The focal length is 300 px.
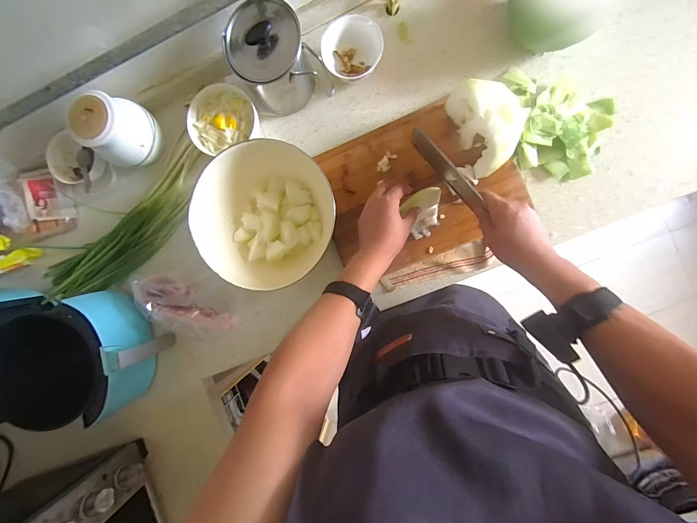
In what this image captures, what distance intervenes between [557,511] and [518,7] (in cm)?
60.5

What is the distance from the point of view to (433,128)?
0.589 meters

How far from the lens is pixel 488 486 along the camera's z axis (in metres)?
0.208

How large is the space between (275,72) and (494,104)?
0.368 m

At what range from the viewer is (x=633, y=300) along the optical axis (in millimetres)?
1527

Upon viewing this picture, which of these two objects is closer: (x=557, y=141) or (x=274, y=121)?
(x=557, y=141)

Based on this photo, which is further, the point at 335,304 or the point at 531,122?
the point at 531,122

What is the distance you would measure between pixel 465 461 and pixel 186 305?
58.3 cm

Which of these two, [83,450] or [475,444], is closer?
[475,444]

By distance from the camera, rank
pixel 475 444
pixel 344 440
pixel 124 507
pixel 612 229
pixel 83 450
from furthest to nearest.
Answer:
1. pixel 612 229
2. pixel 83 450
3. pixel 124 507
4. pixel 344 440
5. pixel 475 444

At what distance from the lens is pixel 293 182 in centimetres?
60.0

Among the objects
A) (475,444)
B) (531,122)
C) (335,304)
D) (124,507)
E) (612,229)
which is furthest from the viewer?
(612,229)

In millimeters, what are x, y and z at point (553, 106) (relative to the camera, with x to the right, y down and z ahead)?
(378, -285, 557)

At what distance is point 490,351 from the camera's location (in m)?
0.368

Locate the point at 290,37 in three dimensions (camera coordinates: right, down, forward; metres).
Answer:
(-0.096, -0.375, 0.505)

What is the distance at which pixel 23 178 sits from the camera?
0.680 m

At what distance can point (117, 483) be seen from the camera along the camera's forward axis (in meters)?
0.613

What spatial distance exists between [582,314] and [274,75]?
57.1 centimetres

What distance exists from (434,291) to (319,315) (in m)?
0.333

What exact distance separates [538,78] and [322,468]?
2.379 feet

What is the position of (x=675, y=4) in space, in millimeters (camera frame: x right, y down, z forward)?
(598, -470, 552)

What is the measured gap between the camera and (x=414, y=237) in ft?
1.939

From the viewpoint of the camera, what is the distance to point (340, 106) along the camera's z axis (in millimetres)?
626
